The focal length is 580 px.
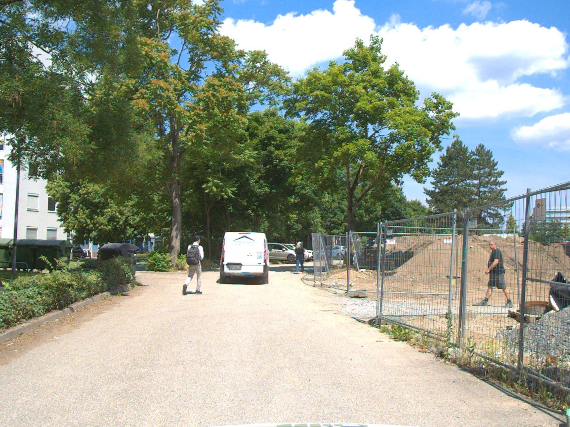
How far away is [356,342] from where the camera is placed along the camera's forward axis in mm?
9180

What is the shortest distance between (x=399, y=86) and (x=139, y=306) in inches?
843

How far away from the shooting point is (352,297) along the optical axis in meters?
18.3

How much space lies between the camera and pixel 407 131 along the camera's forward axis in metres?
26.7

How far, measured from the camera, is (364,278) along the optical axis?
24585mm

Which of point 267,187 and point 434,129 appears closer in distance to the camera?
point 434,129

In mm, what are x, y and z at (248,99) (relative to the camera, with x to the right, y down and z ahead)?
(-1956, -5805, 30793)

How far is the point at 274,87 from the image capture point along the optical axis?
1202 inches

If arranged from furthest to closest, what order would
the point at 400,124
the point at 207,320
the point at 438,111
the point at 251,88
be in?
1. the point at 251,88
2. the point at 438,111
3. the point at 400,124
4. the point at 207,320

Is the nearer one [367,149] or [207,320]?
[207,320]

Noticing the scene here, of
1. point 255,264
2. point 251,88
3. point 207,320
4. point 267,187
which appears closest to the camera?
point 207,320

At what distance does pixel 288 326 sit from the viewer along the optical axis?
11080mm

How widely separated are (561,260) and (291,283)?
54.6 ft

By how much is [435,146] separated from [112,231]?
83.7ft

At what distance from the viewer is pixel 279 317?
12587 mm

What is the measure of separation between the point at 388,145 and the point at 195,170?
1118 cm

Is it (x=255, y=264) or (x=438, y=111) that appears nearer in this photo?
(x=255, y=264)

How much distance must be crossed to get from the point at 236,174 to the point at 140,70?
759 inches

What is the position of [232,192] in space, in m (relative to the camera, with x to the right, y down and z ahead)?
(-3.19, -1.23, 34.78)

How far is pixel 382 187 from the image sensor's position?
33998 mm

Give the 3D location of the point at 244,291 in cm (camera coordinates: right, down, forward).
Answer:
(-136, 249, 1925)

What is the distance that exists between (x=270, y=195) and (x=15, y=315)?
104 feet

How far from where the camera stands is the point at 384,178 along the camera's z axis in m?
31.8
